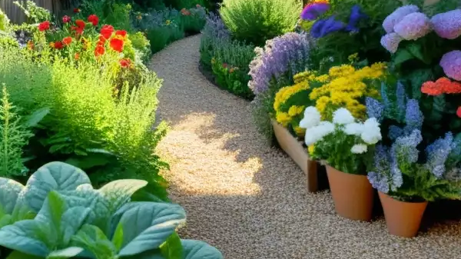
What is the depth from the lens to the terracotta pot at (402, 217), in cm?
358.2
